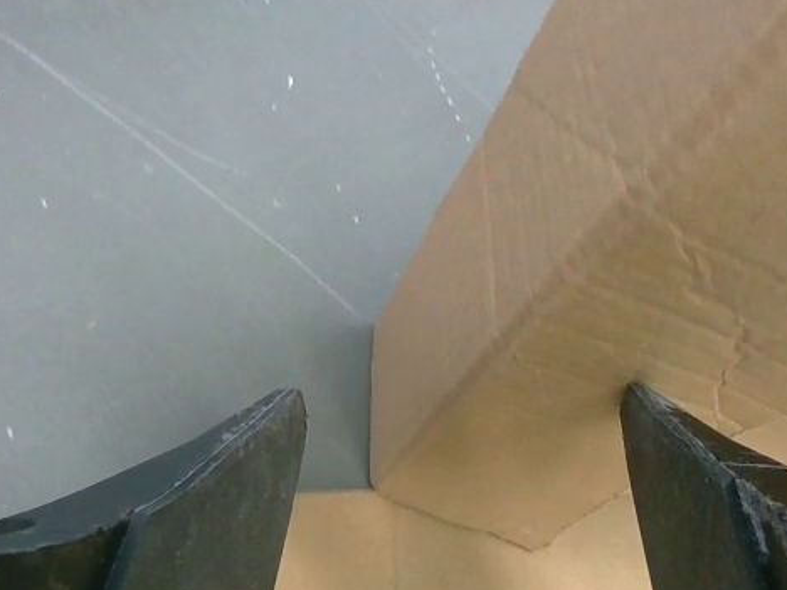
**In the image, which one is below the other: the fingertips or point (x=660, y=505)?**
Point (x=660, y=505) appears below the fingertips in the image.

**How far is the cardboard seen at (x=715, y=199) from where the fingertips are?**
About 2.9 in from the cardboard seen at (x=715, y=199).

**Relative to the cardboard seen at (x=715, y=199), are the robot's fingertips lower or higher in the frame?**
The robot's fingertips are lower in the frame.

